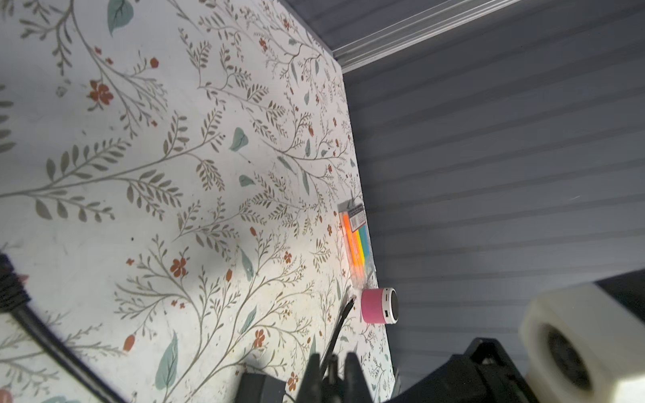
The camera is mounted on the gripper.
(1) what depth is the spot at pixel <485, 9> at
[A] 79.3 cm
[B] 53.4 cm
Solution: [B]
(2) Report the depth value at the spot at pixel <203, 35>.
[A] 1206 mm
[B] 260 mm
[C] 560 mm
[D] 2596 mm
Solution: [B]
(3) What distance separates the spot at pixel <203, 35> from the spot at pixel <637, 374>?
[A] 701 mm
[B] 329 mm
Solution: [B]
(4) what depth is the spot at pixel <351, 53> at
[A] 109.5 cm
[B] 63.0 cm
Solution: [B]
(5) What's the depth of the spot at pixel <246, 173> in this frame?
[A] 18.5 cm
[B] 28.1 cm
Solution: [B]
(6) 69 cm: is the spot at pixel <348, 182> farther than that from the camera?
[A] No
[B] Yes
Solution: [A]
